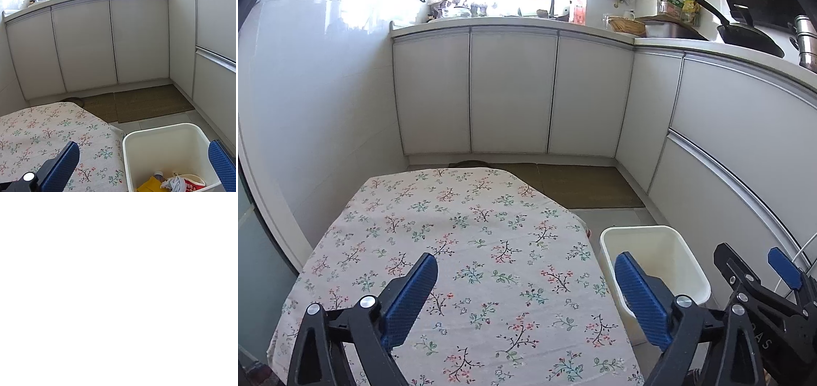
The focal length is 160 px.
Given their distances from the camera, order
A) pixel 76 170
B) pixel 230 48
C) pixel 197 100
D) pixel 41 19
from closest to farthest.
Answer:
1. pixel 76 170
2. pixel 230 48
3. pixel 197 100
4. pixel 41 19

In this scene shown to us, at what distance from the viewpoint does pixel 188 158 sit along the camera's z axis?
0.465 metres

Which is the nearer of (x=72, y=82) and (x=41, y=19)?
(x=41, y=19)

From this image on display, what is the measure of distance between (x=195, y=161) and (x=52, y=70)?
106.5 cm

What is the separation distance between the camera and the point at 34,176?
68 millimetres

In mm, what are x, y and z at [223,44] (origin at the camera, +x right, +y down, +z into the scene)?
(397, -204, 497)

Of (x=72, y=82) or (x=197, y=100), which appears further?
(x=72, y=82)

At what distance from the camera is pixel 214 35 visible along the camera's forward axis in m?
0.540

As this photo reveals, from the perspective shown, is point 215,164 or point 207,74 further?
point 207,74

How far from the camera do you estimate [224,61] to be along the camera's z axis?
20.11 inches

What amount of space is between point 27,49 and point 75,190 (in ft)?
3.475

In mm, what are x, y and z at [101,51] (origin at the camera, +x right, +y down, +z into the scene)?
(-123, -302, 1077)

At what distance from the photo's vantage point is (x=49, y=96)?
1.220 metres

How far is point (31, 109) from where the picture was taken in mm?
632

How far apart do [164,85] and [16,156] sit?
1.123 metres

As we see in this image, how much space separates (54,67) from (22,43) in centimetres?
32.2

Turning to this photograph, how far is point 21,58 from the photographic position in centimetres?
103.3

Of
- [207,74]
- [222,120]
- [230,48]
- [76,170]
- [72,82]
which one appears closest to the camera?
[76,170]

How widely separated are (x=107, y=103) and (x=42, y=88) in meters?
0.534

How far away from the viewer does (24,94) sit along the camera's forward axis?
1.174 metres

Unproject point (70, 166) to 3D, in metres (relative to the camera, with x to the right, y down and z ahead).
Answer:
(-0.032, 0.044, 0.093)

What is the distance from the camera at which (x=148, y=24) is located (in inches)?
39.66

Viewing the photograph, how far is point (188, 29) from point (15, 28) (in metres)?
1.168
